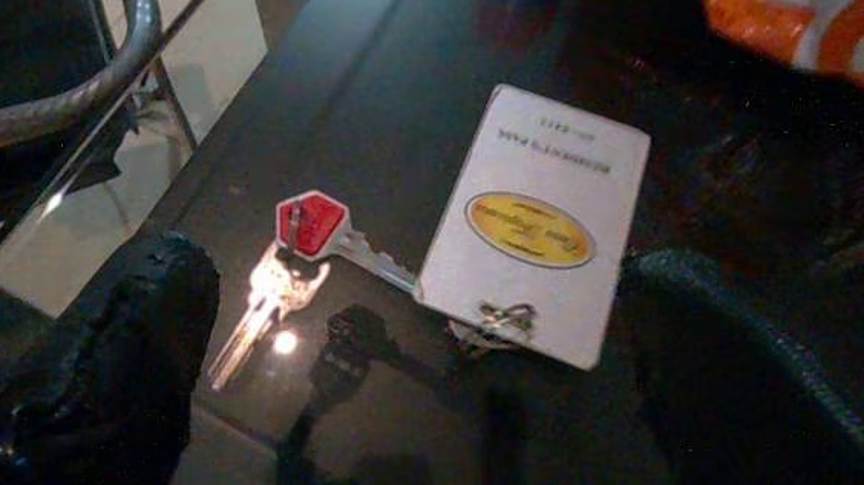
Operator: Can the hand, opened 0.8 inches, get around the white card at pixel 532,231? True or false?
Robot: false
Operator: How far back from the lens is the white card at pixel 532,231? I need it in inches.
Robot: 6.9 inches
